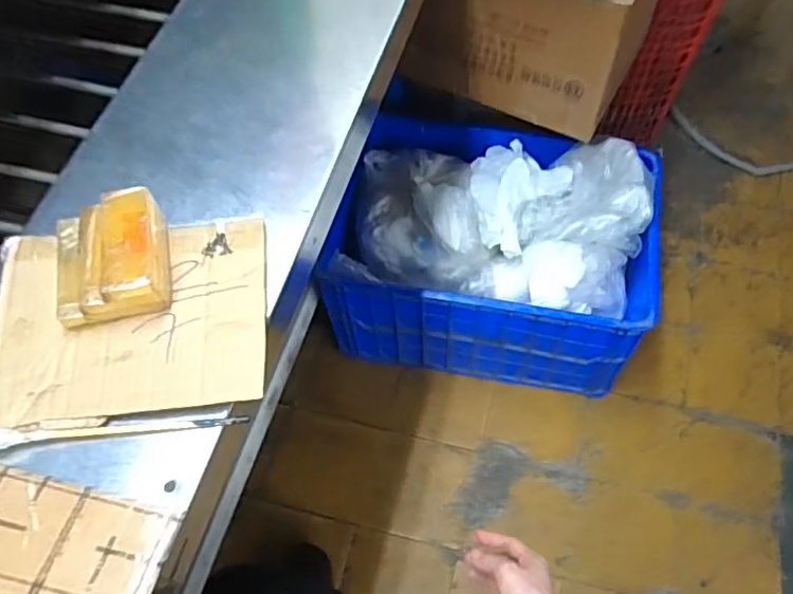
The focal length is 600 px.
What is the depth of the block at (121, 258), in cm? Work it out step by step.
Edges: (116, 191), (116, 321)
True size ~ 10.3 cm
Apparent size = 321 - 191 = 130 px
Depth = focal length * true size / apparent size = 600 * 10.3 / 130 = 47.5 cm
